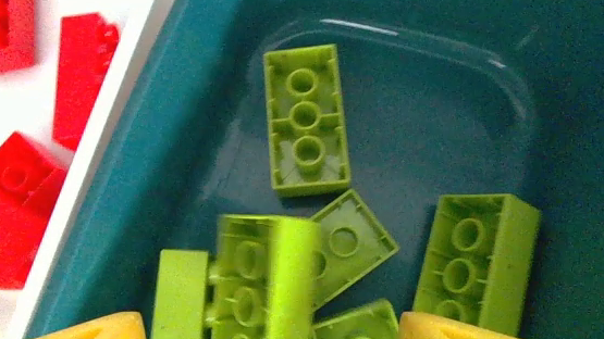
As viewed by the camera, the gripper fingers sit, relative to the dark teal container @ x=194, y=71, on the right.
Gripper direction (vertical, image) to get away from the dark teal container @ x=194, y=71: down.
